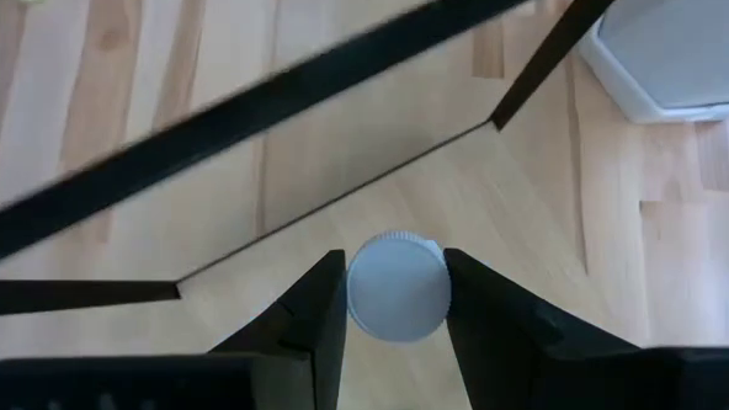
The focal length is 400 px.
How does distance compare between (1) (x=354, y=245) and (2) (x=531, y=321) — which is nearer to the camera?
(2) (x=531, y=321)

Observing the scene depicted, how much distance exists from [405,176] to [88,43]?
0.255 m

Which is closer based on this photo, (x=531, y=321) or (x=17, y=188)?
(x=531, y=321)

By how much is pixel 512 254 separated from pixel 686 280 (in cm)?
13.5

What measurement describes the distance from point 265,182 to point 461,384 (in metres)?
0.169

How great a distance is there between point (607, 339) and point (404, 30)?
3.02 inches

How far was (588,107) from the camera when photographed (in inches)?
10.84

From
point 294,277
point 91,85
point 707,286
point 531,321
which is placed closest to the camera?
point 531,321

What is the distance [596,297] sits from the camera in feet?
0.682

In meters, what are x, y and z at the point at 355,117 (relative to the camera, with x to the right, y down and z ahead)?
(-0.006, -0.060, 0.275)

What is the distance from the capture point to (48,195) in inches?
3.25

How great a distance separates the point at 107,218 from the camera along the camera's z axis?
0.861 feet

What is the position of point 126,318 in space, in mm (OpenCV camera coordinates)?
(-151, 72, 251)

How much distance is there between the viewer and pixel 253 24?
289 mm

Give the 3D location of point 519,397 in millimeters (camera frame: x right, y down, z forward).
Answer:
(27, 33, 69)

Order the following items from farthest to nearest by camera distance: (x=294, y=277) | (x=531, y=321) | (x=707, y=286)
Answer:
1. (x=707, y=286)
2. (x=294, y=277)
3. (x=531, y=321)

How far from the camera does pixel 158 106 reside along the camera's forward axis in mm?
277

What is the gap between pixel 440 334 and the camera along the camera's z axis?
0.205m

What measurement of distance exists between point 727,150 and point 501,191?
0.595 feet

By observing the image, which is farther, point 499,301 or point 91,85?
point 91,85

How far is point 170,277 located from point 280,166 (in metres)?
0.100

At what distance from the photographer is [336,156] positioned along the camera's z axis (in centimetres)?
27.0

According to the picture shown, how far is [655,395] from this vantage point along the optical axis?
41mm
